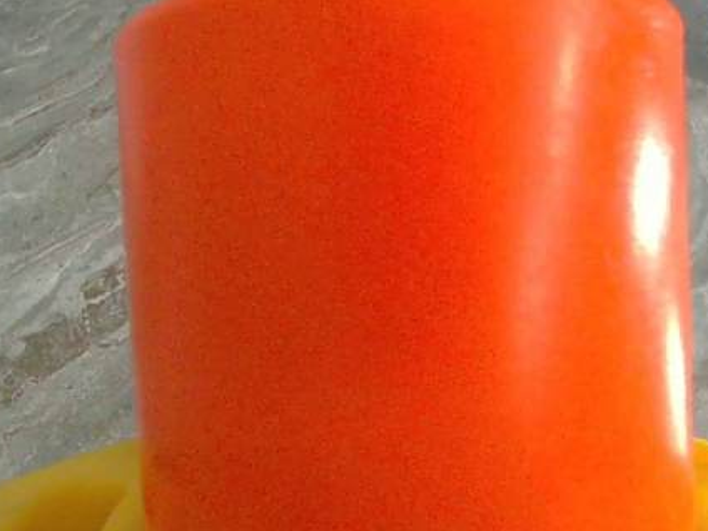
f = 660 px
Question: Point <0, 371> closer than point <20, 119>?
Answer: Yes.

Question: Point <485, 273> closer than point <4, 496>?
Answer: Yes.

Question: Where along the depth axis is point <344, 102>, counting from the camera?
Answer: 4.7 cm.

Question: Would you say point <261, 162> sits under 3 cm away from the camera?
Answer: No.

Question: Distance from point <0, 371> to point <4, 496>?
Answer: 31.8 cm.

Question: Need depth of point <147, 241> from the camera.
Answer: 5.7 cm.

